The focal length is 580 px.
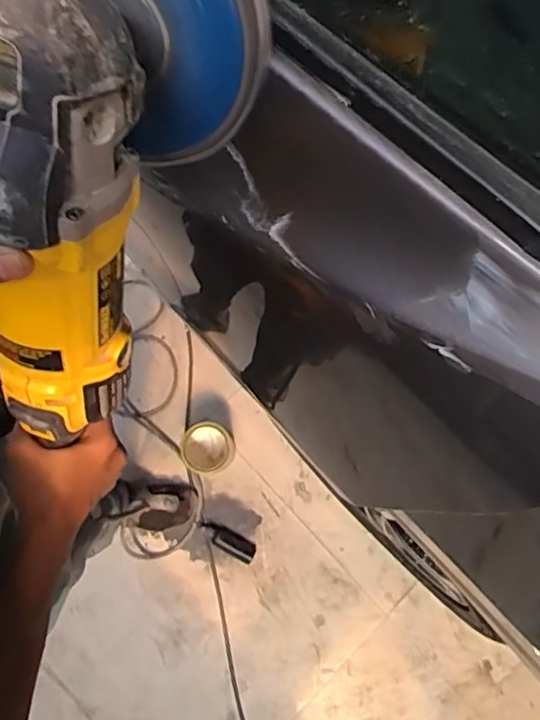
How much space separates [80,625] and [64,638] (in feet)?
0.174

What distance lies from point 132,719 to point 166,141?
52.46 inches

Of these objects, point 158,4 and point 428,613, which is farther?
point 428,613

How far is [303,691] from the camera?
52.90 inches

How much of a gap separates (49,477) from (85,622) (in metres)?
1.122

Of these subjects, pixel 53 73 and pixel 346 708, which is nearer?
pixel 53 73

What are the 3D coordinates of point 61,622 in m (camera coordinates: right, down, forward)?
(-0.487, 0.609, 1.446)

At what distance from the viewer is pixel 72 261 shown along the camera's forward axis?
294 mm

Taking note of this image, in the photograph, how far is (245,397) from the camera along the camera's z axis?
1.423 m

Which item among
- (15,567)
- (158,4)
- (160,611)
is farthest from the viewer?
(160,611)

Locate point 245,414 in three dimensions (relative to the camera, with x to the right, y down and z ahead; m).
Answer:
(-0.059, 0.128, 1.424)

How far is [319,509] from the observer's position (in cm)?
139.3

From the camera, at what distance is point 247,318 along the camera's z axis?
189.6 centimetres

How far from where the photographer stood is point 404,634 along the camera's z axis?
1359 mm

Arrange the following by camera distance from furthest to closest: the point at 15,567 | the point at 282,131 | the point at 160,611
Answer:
1. the point at 160,611
2. the point at 15,567
3. the point at 282,131

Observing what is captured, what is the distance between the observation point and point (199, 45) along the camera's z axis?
0.321 metres

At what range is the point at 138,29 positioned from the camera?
0.316 meters

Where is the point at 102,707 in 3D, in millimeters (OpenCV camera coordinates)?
(-353, 730, 1322)

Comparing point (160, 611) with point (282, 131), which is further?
point (160, 611)

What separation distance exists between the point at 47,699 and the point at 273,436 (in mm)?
784

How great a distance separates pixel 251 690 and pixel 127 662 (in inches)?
10.90

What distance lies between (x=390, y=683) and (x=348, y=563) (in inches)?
10.30

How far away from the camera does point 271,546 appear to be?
1.390 meters
